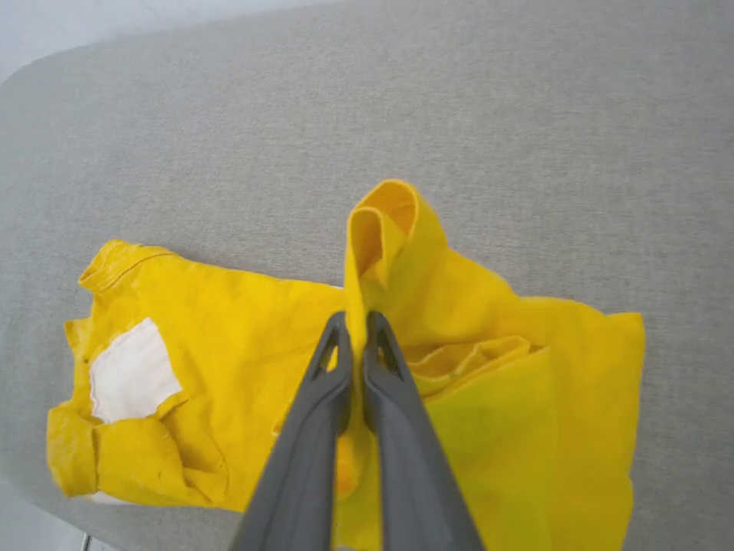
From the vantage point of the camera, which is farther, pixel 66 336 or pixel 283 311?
pixel 66 336

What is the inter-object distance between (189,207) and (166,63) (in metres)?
0.216

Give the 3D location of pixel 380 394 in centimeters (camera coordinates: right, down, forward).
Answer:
(0.3, 2.4, 7.5)

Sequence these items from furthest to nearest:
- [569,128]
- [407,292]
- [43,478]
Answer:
[43,478]
[569,128]
[407,292]

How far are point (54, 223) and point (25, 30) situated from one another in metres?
0.606

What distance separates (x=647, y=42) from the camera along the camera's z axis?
25.0 cm

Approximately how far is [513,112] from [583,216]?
0.087m

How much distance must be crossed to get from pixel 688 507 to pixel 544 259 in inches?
5.00

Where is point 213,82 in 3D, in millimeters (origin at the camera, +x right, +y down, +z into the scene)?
(-142, -179, 342)

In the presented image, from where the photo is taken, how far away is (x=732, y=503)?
0.157 metres

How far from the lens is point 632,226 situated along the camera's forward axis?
7.94 inches

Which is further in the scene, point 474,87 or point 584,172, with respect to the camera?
point 474,87

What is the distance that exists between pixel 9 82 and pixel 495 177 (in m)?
0.701

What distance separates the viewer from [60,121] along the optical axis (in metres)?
0.396

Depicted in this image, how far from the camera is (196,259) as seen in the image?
10.36 inches

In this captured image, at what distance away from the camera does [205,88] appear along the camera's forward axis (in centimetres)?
34.0

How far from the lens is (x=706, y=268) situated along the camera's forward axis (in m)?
0.186

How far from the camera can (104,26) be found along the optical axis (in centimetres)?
59.7

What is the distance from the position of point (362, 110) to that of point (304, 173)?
2.59 inches

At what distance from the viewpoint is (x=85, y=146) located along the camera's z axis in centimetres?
35.6

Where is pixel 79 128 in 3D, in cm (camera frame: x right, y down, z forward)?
(-29.8, -15.3, 37.6)

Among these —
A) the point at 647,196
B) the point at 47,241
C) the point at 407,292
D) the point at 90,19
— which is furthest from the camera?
the point at 90,19

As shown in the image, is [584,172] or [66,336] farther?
[66,336]
